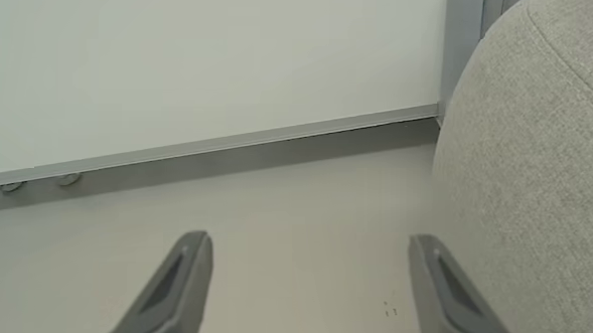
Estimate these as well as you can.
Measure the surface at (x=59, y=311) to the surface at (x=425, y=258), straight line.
0.583 metres
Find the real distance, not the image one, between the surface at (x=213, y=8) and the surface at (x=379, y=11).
0.183 metres
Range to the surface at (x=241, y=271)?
0.578 metres
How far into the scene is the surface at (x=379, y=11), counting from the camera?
0.569 metres
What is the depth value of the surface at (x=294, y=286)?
0.552 metres
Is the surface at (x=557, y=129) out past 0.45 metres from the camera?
No
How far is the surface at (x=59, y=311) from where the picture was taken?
0.570 metres
